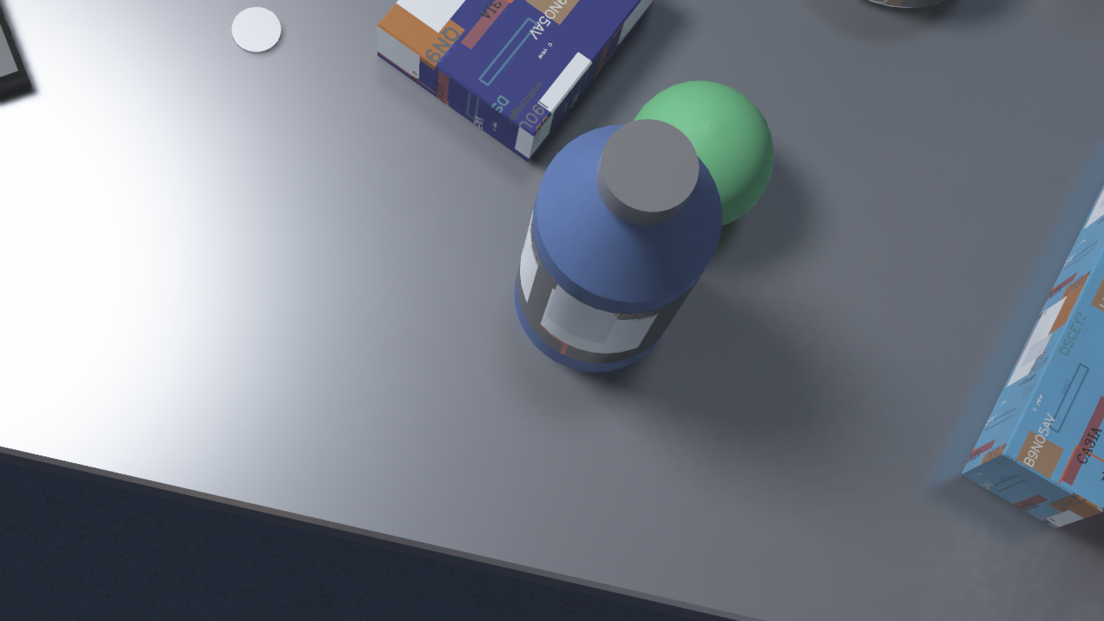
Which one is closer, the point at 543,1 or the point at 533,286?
the point at 533,286

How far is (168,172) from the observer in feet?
2.02

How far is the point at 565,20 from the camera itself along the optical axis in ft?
2.02

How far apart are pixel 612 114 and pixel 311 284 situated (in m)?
0.14

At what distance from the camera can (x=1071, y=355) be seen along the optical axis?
583mm

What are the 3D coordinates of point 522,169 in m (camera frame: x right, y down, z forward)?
(-0.012, -0.056, 0.630)

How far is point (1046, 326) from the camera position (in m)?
0.61

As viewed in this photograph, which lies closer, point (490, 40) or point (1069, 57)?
point (490, 40)

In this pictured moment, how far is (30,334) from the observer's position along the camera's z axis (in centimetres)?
59.3

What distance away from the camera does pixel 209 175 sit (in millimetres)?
617

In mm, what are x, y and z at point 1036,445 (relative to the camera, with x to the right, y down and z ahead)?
(175, 49, 573)

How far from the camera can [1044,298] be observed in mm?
636

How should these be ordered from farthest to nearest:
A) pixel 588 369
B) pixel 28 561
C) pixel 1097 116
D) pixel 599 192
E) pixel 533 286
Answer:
1. pixel 28 561
2. pixel 1097 116
3. pixel 588 369
4. pixel 533 286
5. pixel 599 192

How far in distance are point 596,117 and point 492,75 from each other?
0.173ft

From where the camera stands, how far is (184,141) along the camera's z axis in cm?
61.9

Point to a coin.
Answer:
(256, 30)

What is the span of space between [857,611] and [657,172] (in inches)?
8.23

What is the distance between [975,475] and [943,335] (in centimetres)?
5.8
